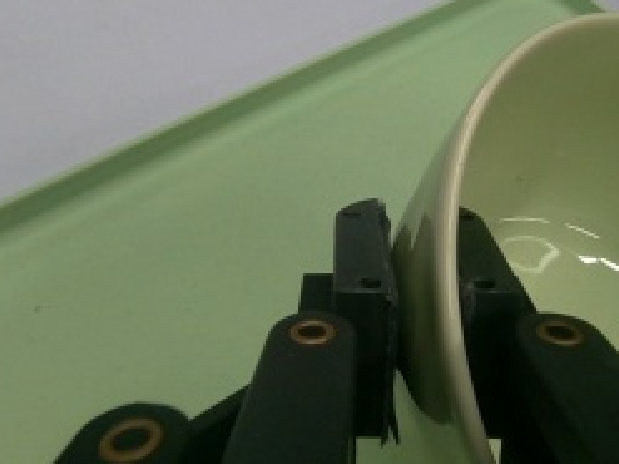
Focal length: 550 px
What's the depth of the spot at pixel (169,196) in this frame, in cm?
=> The spot at pixel (169,196) sits about 21 centimetres away.
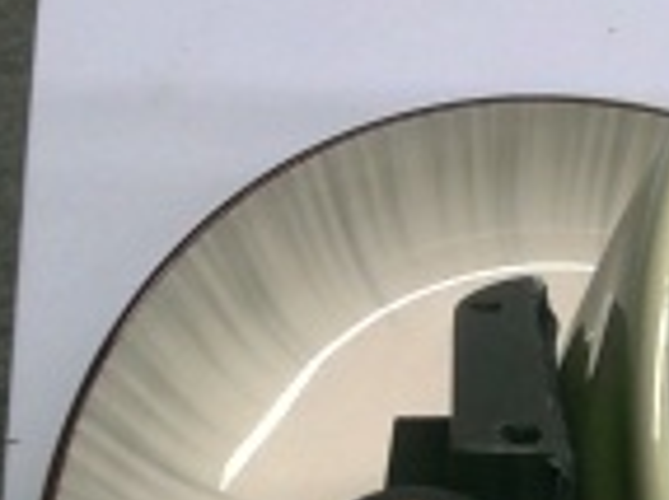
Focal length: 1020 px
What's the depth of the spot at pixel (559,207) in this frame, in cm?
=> The spot at pixel (559,207) sits about 20 centimetres away.
